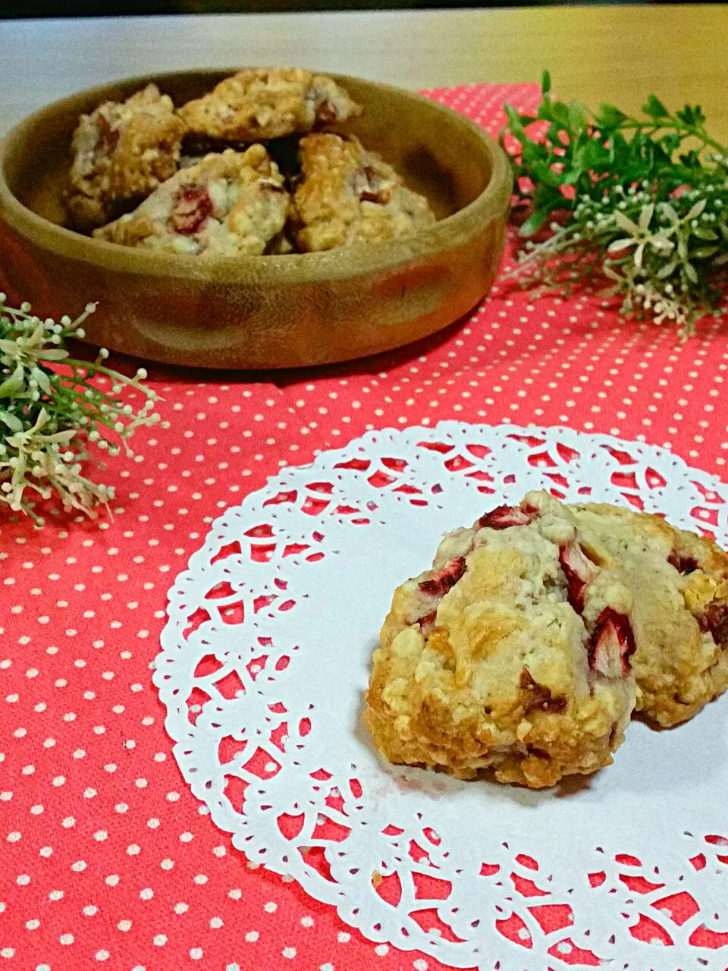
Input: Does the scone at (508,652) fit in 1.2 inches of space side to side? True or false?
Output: false
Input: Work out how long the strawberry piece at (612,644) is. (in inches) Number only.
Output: 0.6
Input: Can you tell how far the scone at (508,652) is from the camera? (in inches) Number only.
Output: 13.7
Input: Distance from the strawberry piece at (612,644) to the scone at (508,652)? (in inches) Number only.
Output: 0.9
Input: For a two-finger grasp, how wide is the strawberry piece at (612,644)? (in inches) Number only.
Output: 0.4
